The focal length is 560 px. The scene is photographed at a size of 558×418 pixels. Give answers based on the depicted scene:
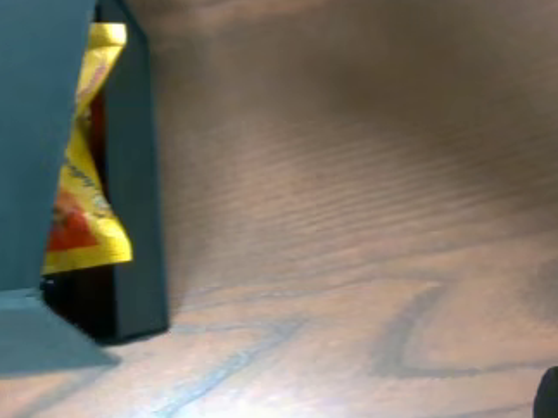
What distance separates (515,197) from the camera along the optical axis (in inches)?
12.71

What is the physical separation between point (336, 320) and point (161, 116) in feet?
0.526

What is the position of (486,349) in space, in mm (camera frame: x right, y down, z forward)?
(113, 77, 310)

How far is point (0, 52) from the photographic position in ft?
0.764

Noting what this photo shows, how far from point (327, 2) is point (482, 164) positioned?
0.446 feet

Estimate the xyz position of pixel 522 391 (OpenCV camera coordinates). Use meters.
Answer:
(0.131, 0.098, 0.306)

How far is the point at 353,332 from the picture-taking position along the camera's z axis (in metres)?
0.316

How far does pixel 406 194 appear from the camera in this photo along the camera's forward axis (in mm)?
326

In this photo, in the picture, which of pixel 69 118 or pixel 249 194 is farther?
pixel 249 194

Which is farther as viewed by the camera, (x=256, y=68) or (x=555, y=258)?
(x=256, y=68)

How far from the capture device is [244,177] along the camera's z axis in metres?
0.333

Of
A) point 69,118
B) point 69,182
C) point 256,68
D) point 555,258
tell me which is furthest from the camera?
point 256,68

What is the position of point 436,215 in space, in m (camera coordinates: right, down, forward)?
(0.089, 0.003, 0.324)

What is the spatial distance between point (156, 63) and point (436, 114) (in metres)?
0.173

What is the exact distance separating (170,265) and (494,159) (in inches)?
7.77

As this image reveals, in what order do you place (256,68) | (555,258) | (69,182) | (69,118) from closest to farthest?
(69,118), (69,182), (555,258), (256,68)

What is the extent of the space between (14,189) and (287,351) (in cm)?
18.3

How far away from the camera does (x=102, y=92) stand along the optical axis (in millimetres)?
263

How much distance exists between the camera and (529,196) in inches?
12.70

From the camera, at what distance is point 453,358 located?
31.0 cm

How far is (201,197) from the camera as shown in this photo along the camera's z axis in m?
0.332

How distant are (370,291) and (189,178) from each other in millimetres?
124

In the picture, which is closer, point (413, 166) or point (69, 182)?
point (69, 182)
